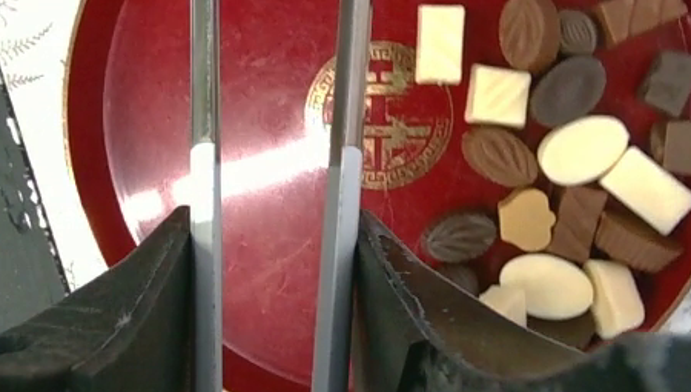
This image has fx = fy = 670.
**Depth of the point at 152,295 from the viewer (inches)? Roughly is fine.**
4

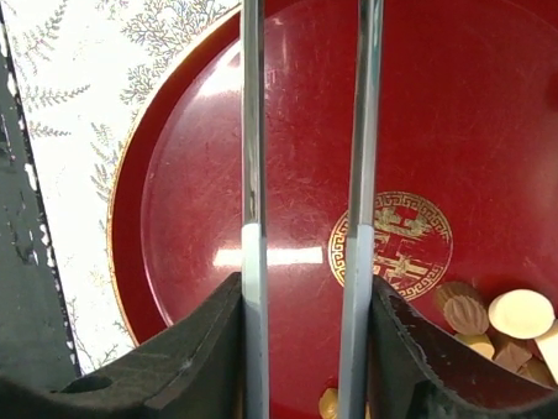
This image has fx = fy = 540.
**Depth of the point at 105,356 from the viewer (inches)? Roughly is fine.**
13

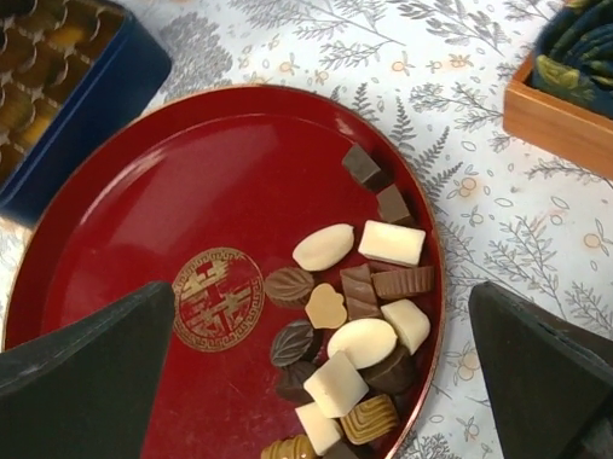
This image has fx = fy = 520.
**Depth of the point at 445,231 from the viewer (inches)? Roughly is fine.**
13

